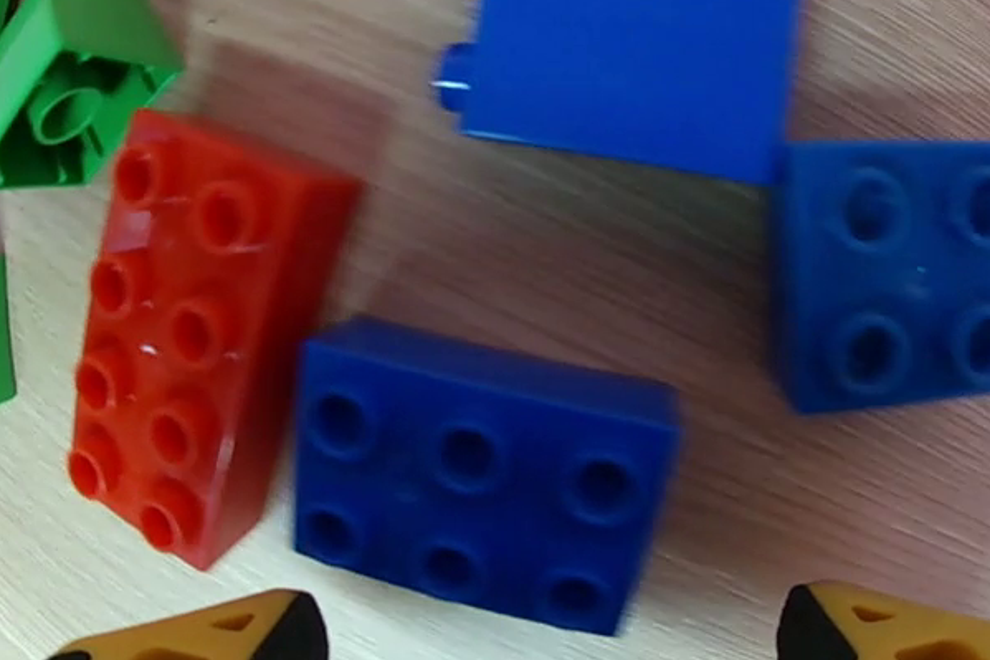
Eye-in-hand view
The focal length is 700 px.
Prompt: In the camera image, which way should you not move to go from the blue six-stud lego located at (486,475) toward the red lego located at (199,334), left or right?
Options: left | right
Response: right

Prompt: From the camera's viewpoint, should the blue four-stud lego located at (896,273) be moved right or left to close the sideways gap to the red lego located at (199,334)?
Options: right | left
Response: left

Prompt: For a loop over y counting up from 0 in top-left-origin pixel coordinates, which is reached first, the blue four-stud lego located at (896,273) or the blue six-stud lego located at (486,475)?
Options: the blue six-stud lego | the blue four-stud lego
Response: the blue four-stud lego

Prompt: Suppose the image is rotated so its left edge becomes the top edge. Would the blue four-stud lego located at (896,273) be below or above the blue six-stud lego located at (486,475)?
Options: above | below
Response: below

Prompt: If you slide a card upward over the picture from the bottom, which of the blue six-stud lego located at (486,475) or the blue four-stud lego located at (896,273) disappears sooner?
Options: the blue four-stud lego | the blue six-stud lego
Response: the blue six-stud lego

